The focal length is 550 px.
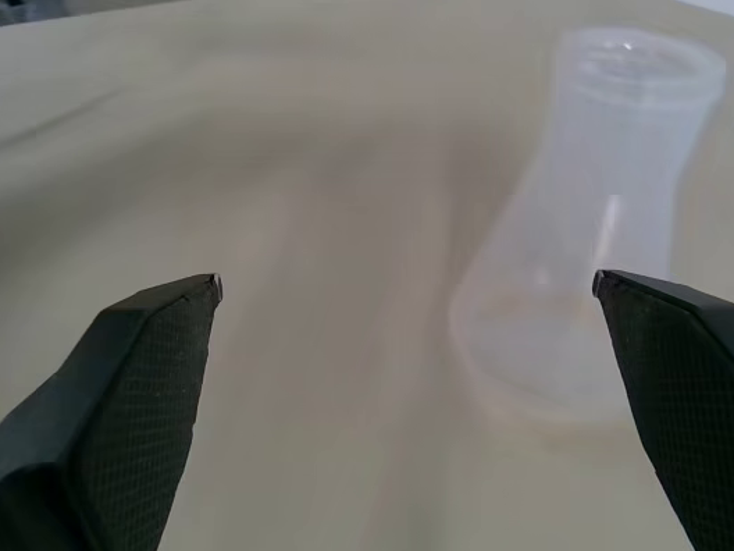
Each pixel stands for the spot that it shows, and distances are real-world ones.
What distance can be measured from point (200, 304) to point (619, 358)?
73 mm

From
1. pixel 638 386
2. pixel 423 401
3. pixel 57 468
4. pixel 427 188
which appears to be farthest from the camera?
pixel 427 188

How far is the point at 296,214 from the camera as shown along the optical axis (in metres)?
0.297

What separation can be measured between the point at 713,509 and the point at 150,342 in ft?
0.245

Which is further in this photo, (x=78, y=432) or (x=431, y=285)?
(x=431, y=285)

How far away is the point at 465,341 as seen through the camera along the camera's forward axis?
0.227 metres

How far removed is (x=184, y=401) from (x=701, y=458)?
73mm

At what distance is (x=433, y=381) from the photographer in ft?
0.704

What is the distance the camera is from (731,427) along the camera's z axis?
0.209 ft

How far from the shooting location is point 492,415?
202mm

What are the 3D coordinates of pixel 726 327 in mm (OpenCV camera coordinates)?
(46, 7, 69)

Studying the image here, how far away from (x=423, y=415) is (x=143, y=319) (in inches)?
5.82

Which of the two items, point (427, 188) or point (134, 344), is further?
point (427, 188)

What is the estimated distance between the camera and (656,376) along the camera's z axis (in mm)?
80

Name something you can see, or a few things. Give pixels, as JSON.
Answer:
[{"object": "bottle", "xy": [590, 228]}]

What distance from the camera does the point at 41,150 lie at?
35.9cm

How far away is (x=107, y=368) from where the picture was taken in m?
0.064

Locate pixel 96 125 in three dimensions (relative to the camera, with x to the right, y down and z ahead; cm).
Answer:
(-18.8, -10.4, 38.3)
